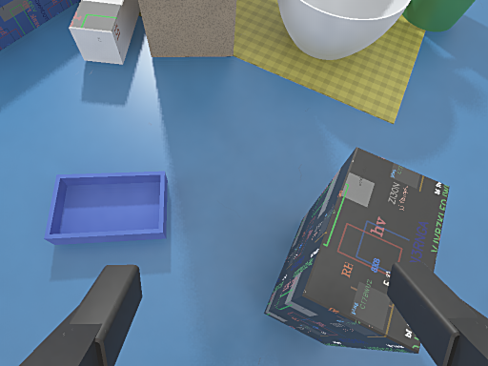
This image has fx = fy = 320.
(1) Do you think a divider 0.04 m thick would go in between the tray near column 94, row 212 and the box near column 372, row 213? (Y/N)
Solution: Y.
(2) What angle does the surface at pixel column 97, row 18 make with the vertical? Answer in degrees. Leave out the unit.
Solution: 90
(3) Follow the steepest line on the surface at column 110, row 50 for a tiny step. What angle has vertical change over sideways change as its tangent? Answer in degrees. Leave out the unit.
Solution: 90
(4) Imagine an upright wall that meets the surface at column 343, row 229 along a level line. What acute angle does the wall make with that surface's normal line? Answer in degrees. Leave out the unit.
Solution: 0
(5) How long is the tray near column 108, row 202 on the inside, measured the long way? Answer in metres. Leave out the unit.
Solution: 0.07
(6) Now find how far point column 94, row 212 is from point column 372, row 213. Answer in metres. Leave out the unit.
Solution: 0.20
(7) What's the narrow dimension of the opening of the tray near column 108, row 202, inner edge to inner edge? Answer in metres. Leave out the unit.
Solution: 0.04
